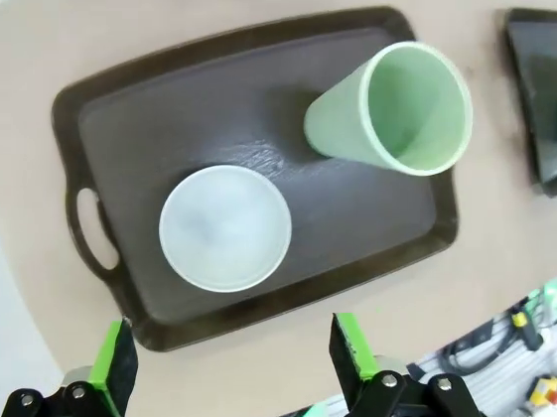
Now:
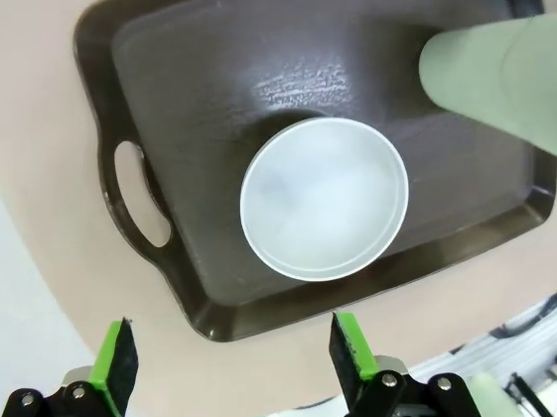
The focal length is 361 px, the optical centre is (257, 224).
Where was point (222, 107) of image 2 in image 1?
[155, 164]
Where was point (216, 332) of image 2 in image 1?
[153, 342]
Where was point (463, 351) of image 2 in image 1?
hidden
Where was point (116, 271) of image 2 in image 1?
[78, 291]
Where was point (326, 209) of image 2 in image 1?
[235, 240]
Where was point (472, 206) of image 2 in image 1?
[372, 236]
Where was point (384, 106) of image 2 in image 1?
[280, 158]
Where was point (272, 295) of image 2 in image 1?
[200, 314]
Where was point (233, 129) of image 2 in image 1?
[163, 180]
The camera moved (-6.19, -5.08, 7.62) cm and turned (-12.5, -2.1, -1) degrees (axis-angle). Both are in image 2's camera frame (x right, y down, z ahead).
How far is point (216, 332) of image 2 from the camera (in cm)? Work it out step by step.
Same point in image 1: (153, 342)
Lens distortion: too large to triangulate
Depth ≈ 30.5 cm
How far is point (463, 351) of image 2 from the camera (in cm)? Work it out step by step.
Same point in image 1: hidden, so can't triangulate
Depth ≈ 60.8 cm
